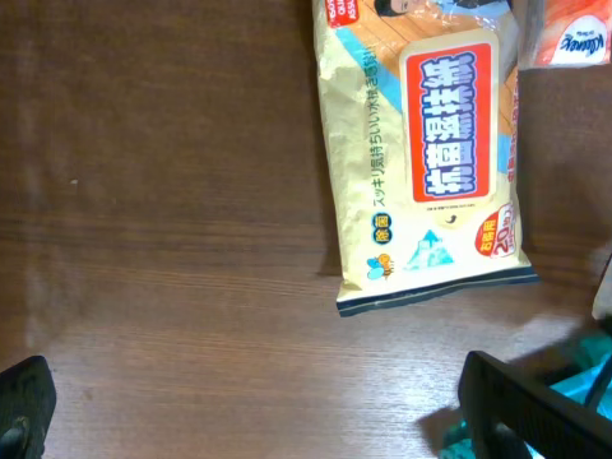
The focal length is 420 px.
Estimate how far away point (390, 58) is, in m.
0.230
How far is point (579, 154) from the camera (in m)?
0.284
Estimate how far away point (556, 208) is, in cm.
29.2
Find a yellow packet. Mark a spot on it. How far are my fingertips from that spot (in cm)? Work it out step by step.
Where the fingertips would meet: at (256, 377), depth ≈ 9.5 cm
Yellow packet: at (416, 55), depth ≈ 22.8 cm
Forward = object depth − fingertip depth = 22.8 − 9.5 = 13.3 cm
Right of the fingertips ≈ 8.7 cm
Down from the fingertips ≈ -13.1 cm
Distance = √(forward² + right² + down²) = √(13.3² + 8.7² + (-13.1)²) = 20.6 cm
